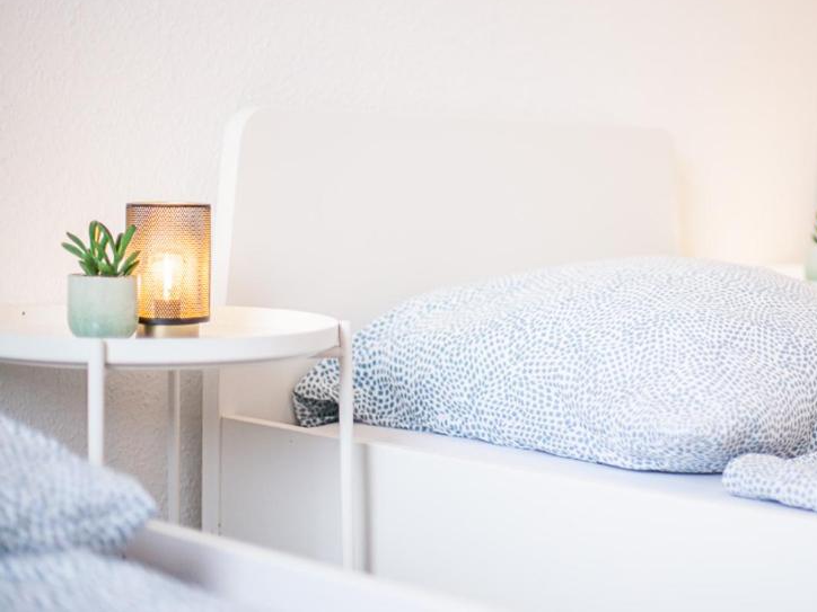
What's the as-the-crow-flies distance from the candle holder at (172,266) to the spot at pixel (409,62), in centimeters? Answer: 79.4cm.
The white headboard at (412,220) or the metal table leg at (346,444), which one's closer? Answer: The metal table leg.
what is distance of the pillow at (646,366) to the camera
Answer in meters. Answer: 2.509m.
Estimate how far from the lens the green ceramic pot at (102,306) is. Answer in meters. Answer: 2.341m.
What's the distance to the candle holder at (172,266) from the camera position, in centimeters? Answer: 247.7cm.
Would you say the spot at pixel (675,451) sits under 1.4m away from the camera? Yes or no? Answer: No.
